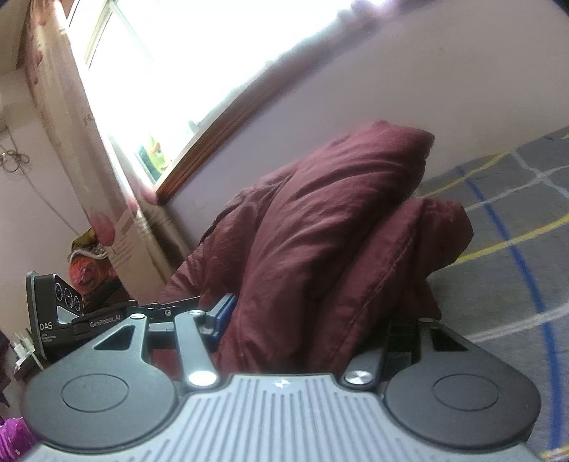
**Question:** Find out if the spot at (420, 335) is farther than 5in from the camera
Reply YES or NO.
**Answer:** NO

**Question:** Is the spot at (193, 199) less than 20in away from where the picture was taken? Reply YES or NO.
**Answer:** NO

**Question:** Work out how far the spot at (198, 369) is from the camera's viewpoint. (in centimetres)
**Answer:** 6.2cm

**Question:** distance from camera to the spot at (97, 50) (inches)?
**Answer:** 31.9in

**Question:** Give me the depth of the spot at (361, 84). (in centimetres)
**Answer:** 44.1cm

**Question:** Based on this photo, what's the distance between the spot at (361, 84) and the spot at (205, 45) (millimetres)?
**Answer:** 512mm

